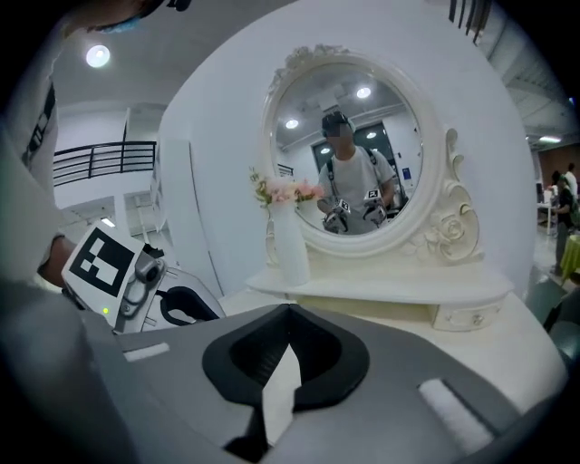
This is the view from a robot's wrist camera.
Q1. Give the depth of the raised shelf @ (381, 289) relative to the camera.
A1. approx. 259 millimetres

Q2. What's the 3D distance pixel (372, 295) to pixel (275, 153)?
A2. approx. 534 millimetres

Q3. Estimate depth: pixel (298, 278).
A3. approx. 376 millimetres

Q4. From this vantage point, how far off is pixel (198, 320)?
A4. approx. 148 millimetres

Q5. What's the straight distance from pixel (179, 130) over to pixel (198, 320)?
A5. approx. 1766 millimetres

